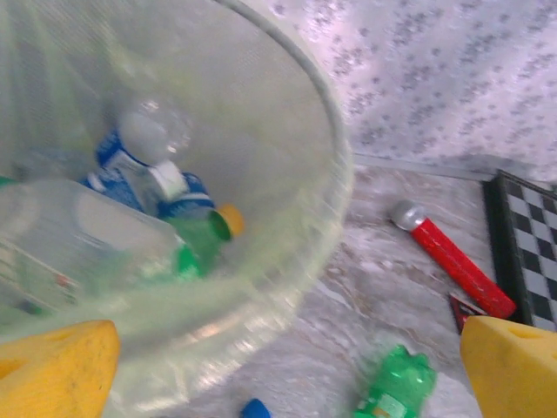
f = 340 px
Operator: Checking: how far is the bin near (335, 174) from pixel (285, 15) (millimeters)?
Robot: 314 millimeters
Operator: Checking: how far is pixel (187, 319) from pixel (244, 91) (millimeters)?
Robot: 199 millimeters
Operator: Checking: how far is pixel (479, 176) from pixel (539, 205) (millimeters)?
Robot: 120 millimeters
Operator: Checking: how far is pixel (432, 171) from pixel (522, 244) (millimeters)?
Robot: 203 millimeters
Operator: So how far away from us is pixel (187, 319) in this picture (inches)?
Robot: 5.0 inches
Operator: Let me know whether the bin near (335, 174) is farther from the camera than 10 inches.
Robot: nope
